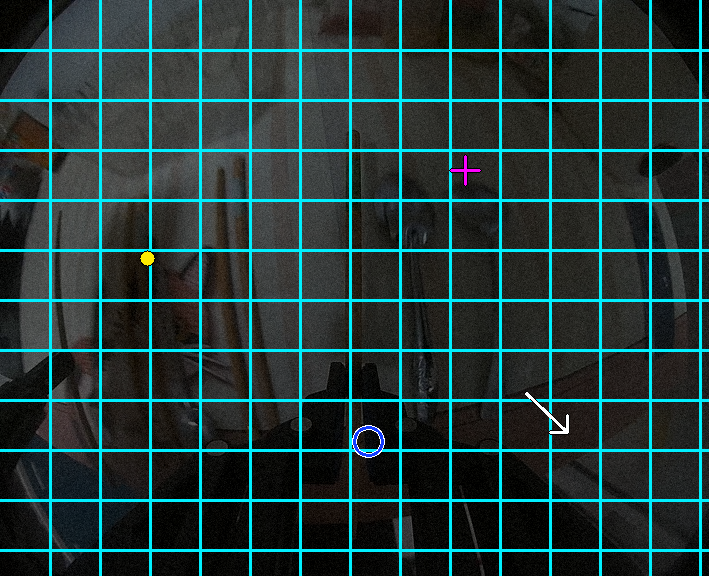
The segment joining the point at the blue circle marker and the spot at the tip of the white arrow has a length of 182 mm.
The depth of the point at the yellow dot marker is 173 mm.
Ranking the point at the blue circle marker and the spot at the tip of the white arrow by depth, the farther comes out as the spot at the tip of the white arrow.
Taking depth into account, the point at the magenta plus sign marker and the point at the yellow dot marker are 250 mm apart.
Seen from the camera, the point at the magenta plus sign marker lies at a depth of 164 mm.
